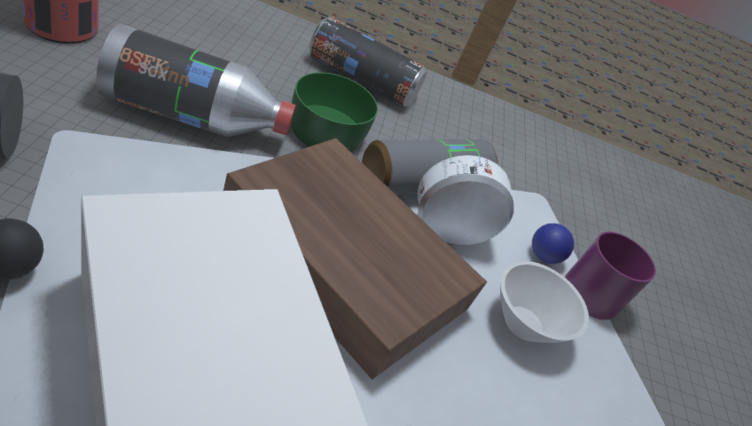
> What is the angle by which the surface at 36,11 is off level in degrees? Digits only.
90
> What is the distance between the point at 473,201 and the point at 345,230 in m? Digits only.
0.122
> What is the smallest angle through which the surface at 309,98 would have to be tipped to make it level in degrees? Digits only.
80
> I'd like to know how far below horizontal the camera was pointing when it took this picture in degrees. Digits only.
41
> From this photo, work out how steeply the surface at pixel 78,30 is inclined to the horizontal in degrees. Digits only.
90
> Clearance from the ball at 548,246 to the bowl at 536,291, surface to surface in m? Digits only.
0.040
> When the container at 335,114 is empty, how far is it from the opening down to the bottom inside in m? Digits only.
0.038
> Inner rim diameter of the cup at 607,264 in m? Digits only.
0.056
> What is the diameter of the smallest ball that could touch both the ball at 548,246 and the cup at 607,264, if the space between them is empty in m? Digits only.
0.008
